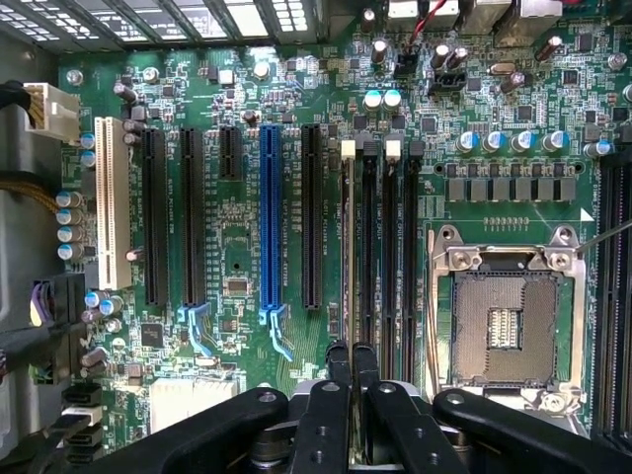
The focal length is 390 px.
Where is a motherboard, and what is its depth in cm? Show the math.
Position in the image: (310, 197)
Opposite edges: (63, 241), (597, 220)
Span in pixels = sqrt((597 - 63)^2 + (241 - 220)^2) = 534 px
Actual span ≈ 27.0 cm
Distance = focal length * actual span / span in pixels = 390 * 27.0 / 534 = 19.7 cm
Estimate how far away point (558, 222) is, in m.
0.189
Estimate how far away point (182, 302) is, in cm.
20.2
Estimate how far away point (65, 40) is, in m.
0.191
